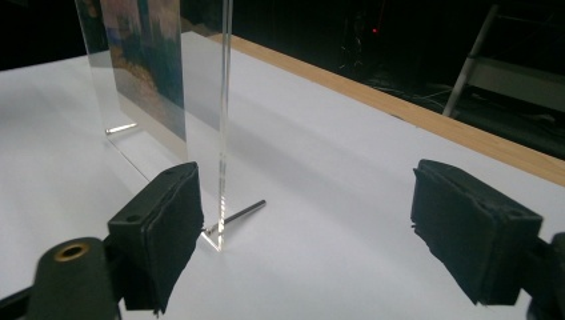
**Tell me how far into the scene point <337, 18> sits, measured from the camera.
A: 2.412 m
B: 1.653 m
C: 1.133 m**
B: 1.653 m

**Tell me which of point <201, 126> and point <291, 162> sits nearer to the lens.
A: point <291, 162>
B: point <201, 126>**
B: point <201, 126>

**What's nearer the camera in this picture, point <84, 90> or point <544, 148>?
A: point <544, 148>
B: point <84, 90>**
B: point <84, 90>

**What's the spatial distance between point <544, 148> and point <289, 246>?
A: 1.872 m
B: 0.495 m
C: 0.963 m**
A: 1.872 m

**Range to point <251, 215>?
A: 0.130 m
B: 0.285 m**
B: 0.285 m

